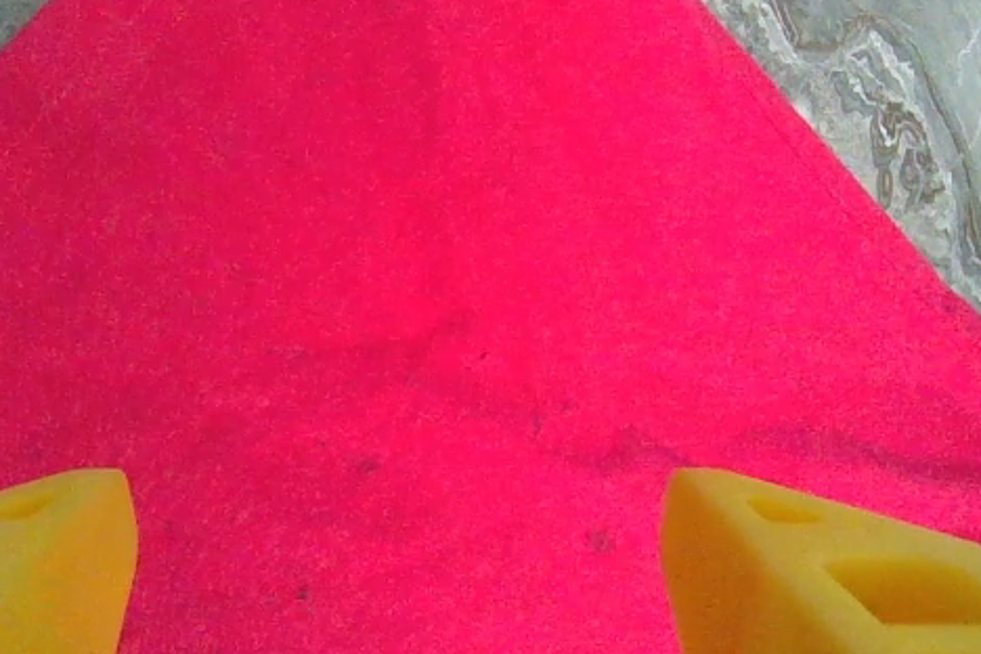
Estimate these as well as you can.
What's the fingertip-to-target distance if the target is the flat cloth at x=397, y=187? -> 4.9 inches.
